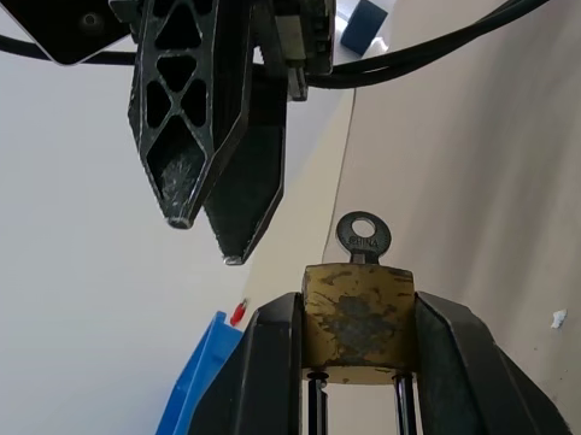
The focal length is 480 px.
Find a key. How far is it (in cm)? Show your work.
Location: (362, 239)
Edge pixels: (338, 237), (391, 237)
Apparent size = 391 − 338 = 53 px
Real size ≈ 1.2 cm
Distance from the camera = focal length × real size / apparent size = 480 × 1.2 / 53 = 10.9 cm
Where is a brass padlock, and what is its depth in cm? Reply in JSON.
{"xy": [356, 325], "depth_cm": 8.9}
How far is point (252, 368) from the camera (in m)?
0.070
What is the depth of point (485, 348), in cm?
7.3
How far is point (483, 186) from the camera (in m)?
0.212
